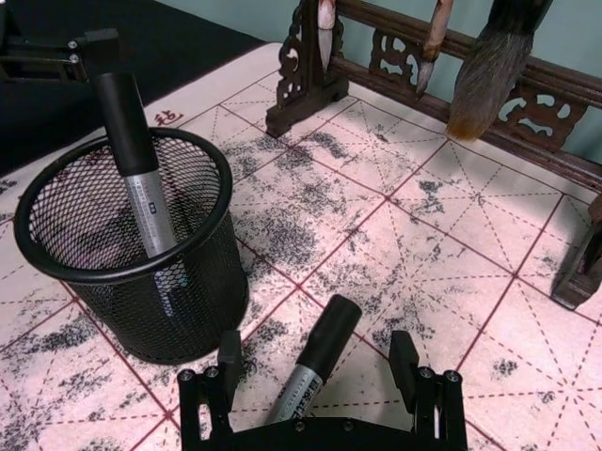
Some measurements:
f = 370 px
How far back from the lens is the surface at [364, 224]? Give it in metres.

0.266 metres

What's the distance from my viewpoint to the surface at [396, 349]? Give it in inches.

6.0 inches

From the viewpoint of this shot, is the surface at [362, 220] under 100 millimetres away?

nope

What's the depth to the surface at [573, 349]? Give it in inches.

8.2 inches

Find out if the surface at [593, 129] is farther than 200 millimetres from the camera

yep

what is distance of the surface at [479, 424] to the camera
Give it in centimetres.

18.4 centimetres

